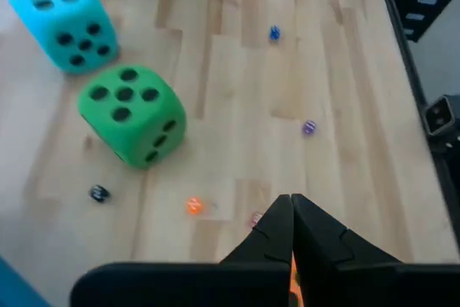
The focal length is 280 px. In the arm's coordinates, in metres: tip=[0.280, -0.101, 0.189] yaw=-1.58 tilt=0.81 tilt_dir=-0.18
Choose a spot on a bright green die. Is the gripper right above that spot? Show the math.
Bright green die: at (130, 107)
Spot straight below the gripper: (243, 255)
Offset right in the image ≈ -0.117 m
Offset up in the image ≈ 0.122 m
Image right, in the arm's axes = (cos(yaw), sin(yaw)) = (cos(-1.58), sin(-1.58)) = (-0.009, -1.000)
Image up, in the arm's axes = (-sin(yaw), cos(yaw)) = (1.000, -0.009)
Move = offset right · image right + offset up · image up = -0.117 · (-0.009, -1.000) + 0.122 · (1.000, -0.009) = (0.123, 0.116) m
Target = tip + move = (0.280, -0.101) + (0.123, 0.116) = (0.403, 0.015) m
Distance to move = √(0.123² + 0.116²) = 0.169 m
Lined up (within 0.02 m)? 0.169 ≥ 0.02, so no
